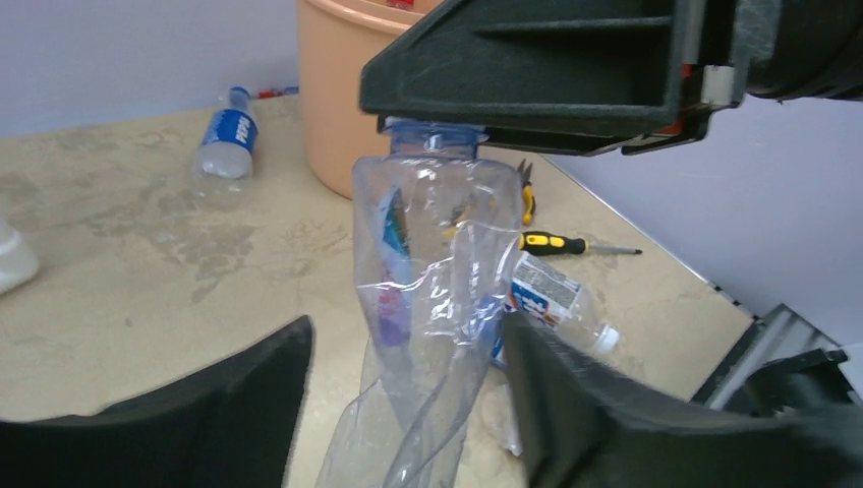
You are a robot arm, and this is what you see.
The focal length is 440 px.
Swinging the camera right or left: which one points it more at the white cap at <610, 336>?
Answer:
Right
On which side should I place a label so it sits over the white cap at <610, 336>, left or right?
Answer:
Right
